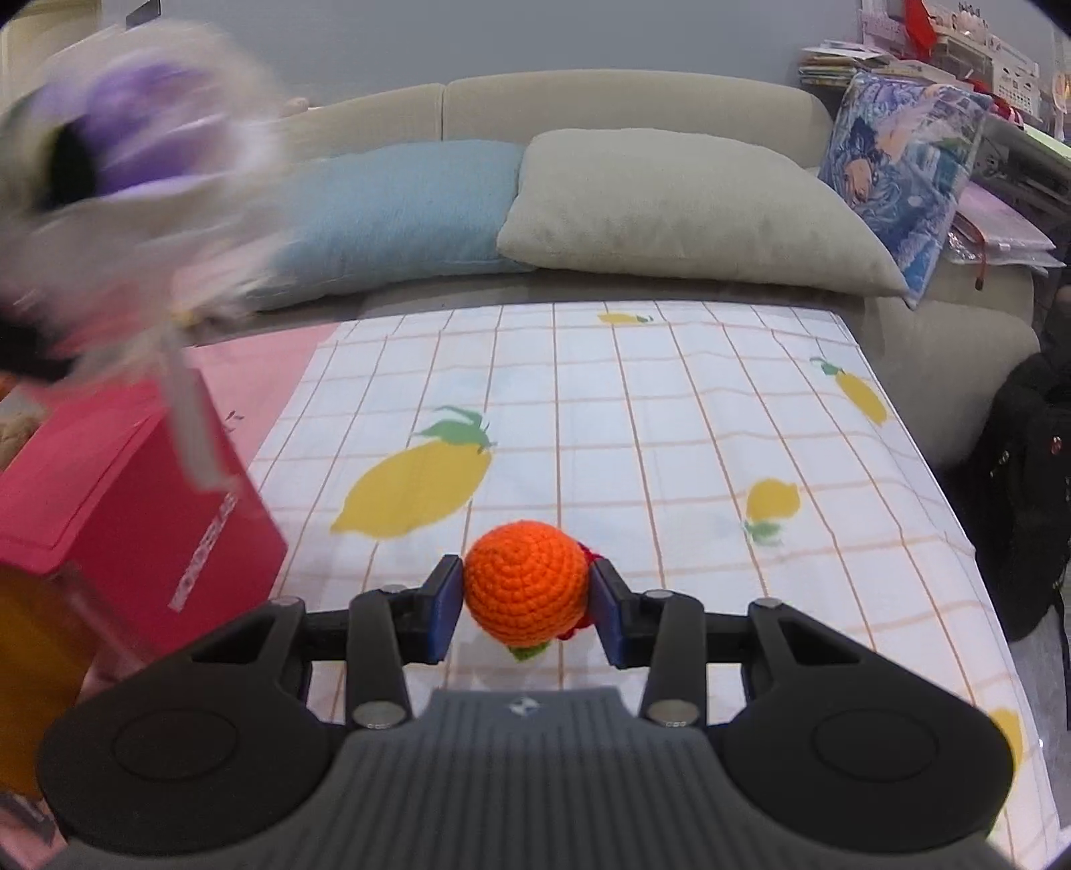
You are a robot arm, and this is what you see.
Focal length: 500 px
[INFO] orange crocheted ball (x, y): x=526, y=579
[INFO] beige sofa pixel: x=630, y=106
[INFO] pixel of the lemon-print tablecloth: x=670, y=434
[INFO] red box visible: true
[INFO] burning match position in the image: not in view
